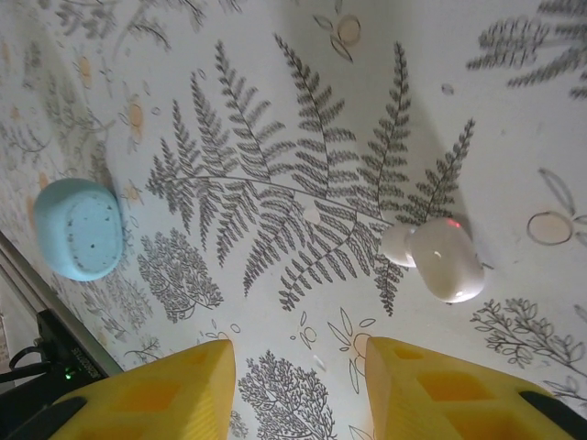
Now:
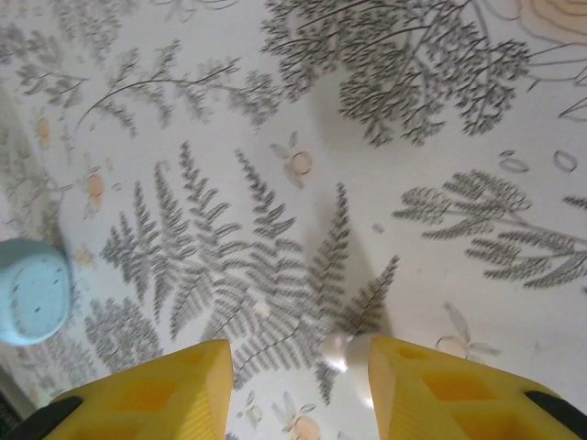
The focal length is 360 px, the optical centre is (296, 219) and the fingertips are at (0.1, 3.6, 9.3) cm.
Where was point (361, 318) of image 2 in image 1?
[428, 207]
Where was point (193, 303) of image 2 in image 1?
[238, 223]
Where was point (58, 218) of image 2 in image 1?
[105, 159]
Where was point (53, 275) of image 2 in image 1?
[104, 212]
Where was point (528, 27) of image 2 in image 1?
out of view
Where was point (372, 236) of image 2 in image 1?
[440, 101]
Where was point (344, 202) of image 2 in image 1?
[403, 65]
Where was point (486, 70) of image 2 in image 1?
out of view
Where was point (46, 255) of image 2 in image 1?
[96, 191]
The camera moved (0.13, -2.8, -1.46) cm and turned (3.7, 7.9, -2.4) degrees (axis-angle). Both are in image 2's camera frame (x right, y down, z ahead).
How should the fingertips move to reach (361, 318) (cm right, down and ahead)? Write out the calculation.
Match in image 1: (428, 207)
Lens distortion: small
Corrected for the turn = (428, 207) rotated by (-3.7, -7.9, 2.4) degrees = (374, 235)
Disparity in y = 235 - 318 = -83 px
Pixels from centre = 235 - 219 = 16 px
Depth = (focal length · move down - pixels from centre · move ahead) / disparity = (360 · (-2.8) - 16 · (-1.46)) / (-83) = (-1008 - (-23.36)) / (-83) = -984.64 / (-83) = 11.9 cm
Right of the camera = (x - centre x) · depth / focal length = (361 - 296) · 11.9 / 360 = 2.1 cm
Down from the camera = (y - centre y) · depth / focal length = (318 - 219) · 11.9 / 360 = 3.3 cm
Offset = (right, down, depth) - fingertips = (2.1, 3.3, 11.9) - (0.1, 3.6, 9.3) = (2.0, -0.3, 2.6) cm
Between the fingers? no
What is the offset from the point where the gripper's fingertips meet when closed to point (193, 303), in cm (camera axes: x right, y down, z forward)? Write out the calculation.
Match in image 1: (238, 223)
Lens distortion: small
Corrected for the turn = (238, 223) rotated by (-3.7, -7.9, 2.4) degrees = (185, 243)
Disparity in y = 243 - 303 = -60 px
Pixels from centre = 243 - 219 = 24 px
Depth = (focal length · move down - pixels from centre · move ahead) / disparity = (360 · (-2.8) - 24 · (-1.46)) / (-60) = (-1008 - (-35.04)) / (-60) = -972.96 / (-60) = 16.2 cm
Right of the camera = (x - centre x) · depth / focal length = (193 - 296) · 16.2 / 360 = -4.6 cm
Down from the camera = (y - centre y) · depth / focal length = (303 - 219) · 16.2 / 360 = 3.8 cm
Offset = (right, down, depth) - fingertips = (-4.6, 3.8, 16.2) - (0.1, 3.6, 9.3) = (-4.7, 0.2, 6.9) cm
Between the fingers? no
